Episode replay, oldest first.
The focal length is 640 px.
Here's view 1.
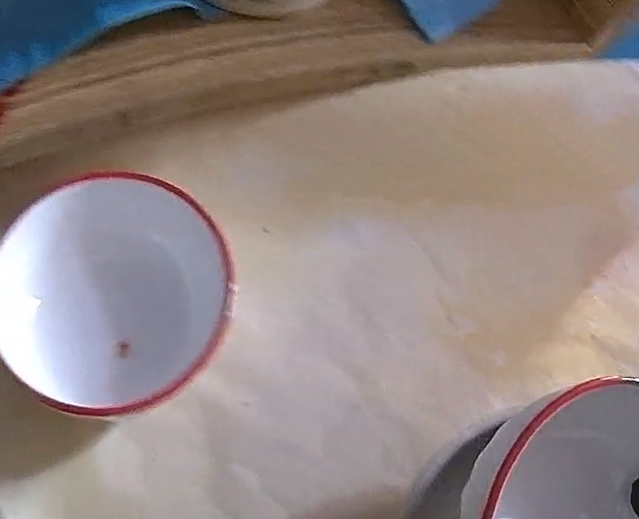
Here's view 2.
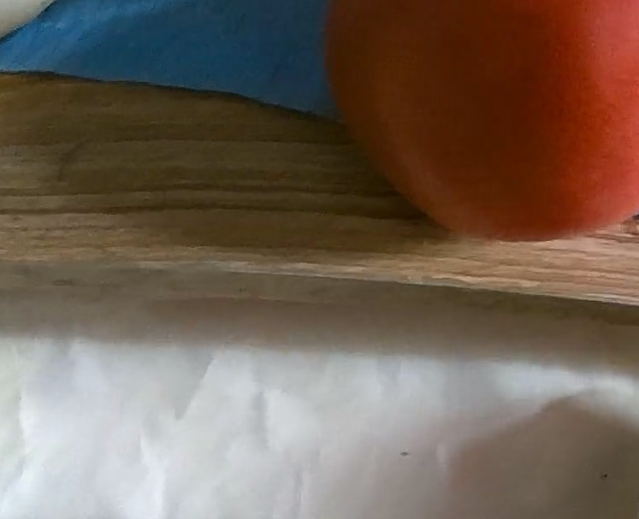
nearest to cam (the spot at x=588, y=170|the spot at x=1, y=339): spot at x=588, y=170
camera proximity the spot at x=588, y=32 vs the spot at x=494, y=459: spot at x=588, y=32
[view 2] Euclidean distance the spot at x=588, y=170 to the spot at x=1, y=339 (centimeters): 16.6
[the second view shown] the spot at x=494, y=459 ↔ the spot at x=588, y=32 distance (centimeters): 11.9
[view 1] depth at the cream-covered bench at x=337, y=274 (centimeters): 27.3
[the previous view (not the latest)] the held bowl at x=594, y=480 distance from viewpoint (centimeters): 16.4
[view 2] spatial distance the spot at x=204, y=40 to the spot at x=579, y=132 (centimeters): 9.1
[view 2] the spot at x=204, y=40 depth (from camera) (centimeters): 14.4
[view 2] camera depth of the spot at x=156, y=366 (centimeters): 17.4
